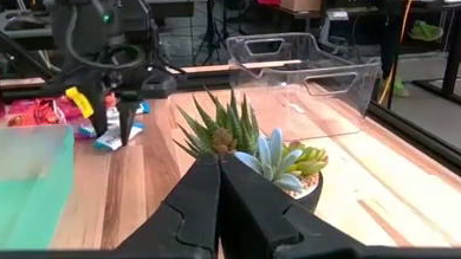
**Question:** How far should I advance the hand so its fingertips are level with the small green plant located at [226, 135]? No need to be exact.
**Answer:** 21 centimetres

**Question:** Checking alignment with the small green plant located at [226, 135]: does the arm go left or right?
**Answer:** right

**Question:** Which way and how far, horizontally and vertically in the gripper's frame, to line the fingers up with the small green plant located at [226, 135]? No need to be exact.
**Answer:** 3 centimetres to the right, then 9 centimetres down

